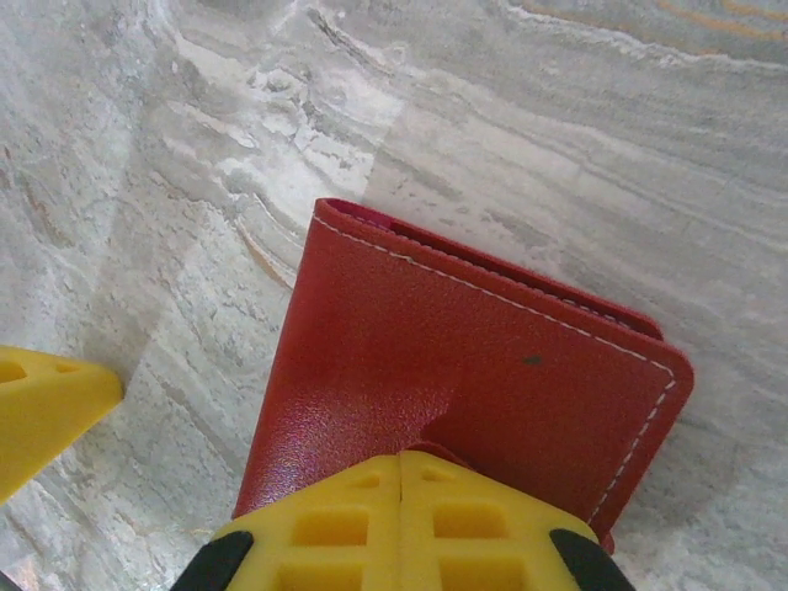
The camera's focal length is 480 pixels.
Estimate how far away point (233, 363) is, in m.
0.14
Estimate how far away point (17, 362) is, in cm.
14.4
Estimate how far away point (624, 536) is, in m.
0.10
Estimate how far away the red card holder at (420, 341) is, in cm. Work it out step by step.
Real size ≈ 7.6 cm
Opposite edges: (276, 354), (653, 454)
Apparent size = √((653 - 276)² + (454 - 354)²) = 390 px
Depth = focal length · real size / apparent size = 480 · 7.6 / 390 = 9.4 cm
